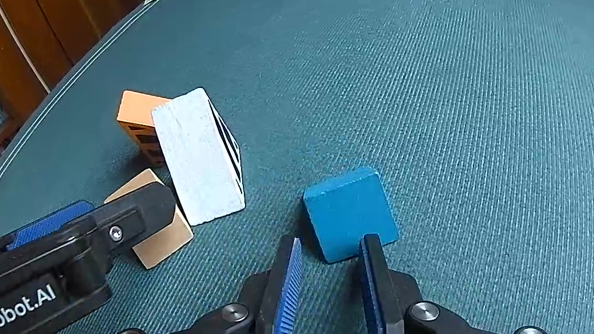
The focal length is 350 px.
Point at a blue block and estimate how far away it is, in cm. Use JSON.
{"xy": [348, 206], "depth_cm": 12.9}
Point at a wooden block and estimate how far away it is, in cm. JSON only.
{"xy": [176, 235], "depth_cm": 14.7}
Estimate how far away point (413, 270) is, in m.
0.12
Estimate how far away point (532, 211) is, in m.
0.12
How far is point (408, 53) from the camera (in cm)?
20.4
